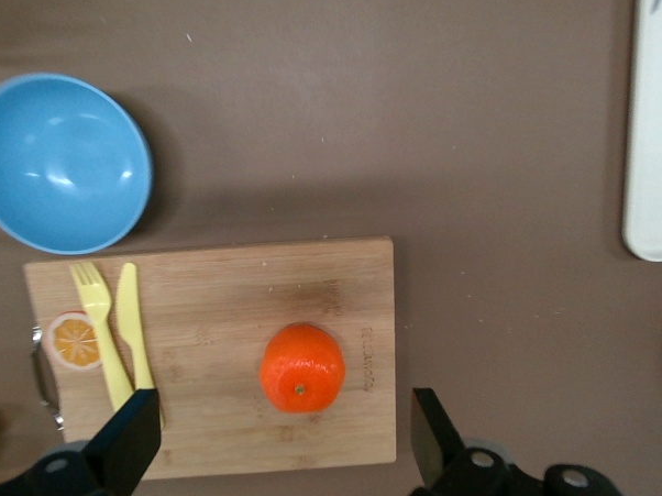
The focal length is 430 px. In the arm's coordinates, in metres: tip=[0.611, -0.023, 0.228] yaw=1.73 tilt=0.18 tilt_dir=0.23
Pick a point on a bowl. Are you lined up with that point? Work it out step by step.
Bowl: at (57, 160)
Going straight down, the gripper lands at: (298, 239)
Error right in the picture ≈ -0.195 m
Error up in the picture ≈ 0.077 m
Picture right, in the arm's axes = (cos(yaw), sin(yaw)) = (cos(1.73), sin(1.73)) = (-0.159, 0.987)
Picture up, in the arm's axes = (-sin(yaw), cos(yaw)) = (-0.987, -0.159)
Move = error right * picture right + error up * picture up = -0.195 * (-0.159, 0.987) + 0.077 * (-0.987, -0.159) = (-0.045, -0.205) m
Goal = tip + move = (0.611, -0.023) + (-0.045, -0.205) = (0.566, -0.228) m
Length of the move = sqrt((-0.045)^2 + (-0.205)^2) = 0.210 m
Lined up (within 0.02 m)? 0.210 >= 0.02, so no
